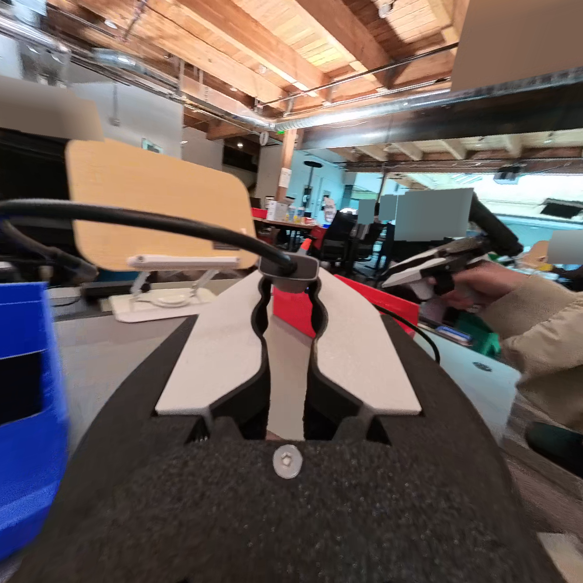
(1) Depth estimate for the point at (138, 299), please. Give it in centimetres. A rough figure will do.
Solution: 56 centimetres
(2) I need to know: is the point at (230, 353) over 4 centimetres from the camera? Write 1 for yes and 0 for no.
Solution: 1
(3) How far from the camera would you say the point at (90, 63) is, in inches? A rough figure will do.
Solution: 168 inches
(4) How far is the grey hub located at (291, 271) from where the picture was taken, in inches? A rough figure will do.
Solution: 4 inches
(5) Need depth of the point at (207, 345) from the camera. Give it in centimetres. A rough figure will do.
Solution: 8 centimetres
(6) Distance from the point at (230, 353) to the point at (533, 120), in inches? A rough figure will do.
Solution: 191 inches
